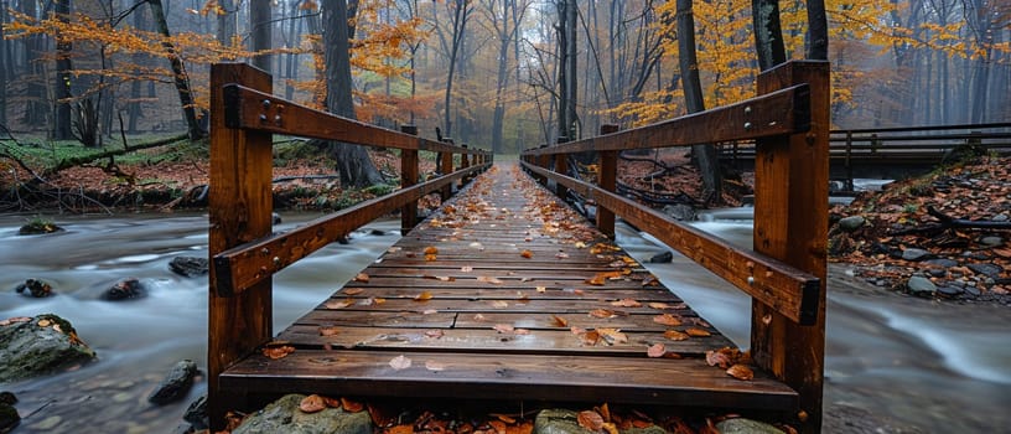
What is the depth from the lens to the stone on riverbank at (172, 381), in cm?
272.7
